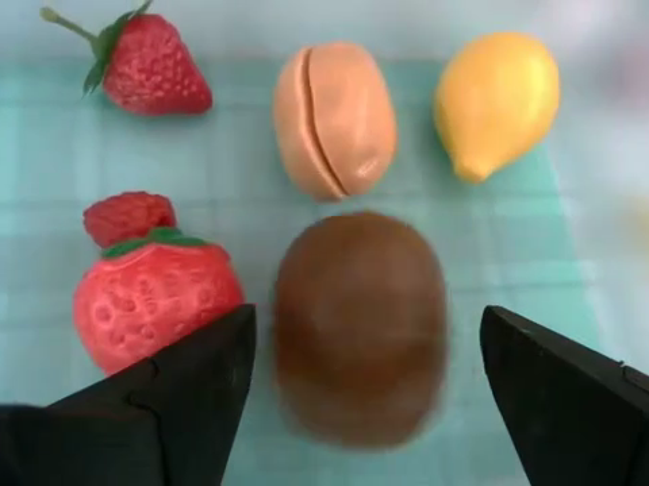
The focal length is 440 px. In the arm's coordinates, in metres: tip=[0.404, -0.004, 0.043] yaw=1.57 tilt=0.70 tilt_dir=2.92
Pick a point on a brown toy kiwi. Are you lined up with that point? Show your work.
Brown toy kiwi: pixel (361, 292)
Spot straight below the gripper: (364, 323)
Offset right in the picture ≈ -0.002 m
Offset up in the picture ≈ 0.007 m
Picture right, in the arm's axes = (cos(yaw), sin(yaw)) = (cos(1.57), sin(1.57)) = (0.001, 1.000)
Picture up, in the arm's axes = (-sin(yaw), cos(yaw)) = (-1.000, 0.001)
Move = offset right × picture right + offset up × picture up = -0.002 × (0.001, 1.000) + 0.007 × (-1.000, 0.001) = (-0.007, -0.002) m
Target = tip + move = (0.404, -0.004) + (-0.007, -0.002) = (0.397, -0.006) m
Distance to move = √((-0.007)² + (-0.002)²) = 0.007 m
Lined up (within 0.02 m)? 0.007 < 0.02, so yes
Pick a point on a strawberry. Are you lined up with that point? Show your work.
Strawberry: pixel (148, 73)
Spot straight below the gripper: (364, 323)
Offset right in the picture ≈ -0.064 m
Offset up in the picture ≈ 0.079 m
Picture right, in the arm's axes = (cos(yaw), sin(yaw)) = (cos(1.57), sin(1.57)) = (0.001, 1.000)
Picture up, in the arm's axes = (-sin(yaw), cos(yaw)) = (-1.000, 0.001)
Move = offset right × picture right + offset up × picture up = -0.064 × (0.001, 1.000) + 0.079 × (-1.000, 0.001) = (-0.079, -0.064) m
Target = tip + move = (0.404, -0.004) + (-0.079, -0.064) = (0.325, -0.068) m
Distance to move = √((-0.079)² + (-0.064)²) = 0.102 m
Lined up (within 0.02 m)? 0.102 ≥ 0.02, so no
